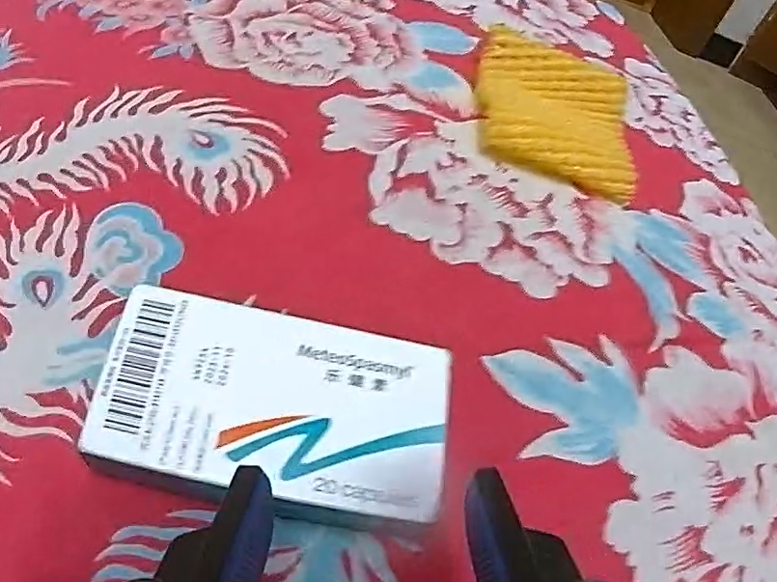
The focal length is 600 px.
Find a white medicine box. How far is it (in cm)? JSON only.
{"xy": [269, 405], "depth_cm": 14.2}
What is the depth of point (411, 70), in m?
0.266
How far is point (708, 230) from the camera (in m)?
0.263
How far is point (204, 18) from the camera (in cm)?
25.2
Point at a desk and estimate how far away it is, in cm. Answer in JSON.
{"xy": [577, 292], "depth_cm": 21.4}
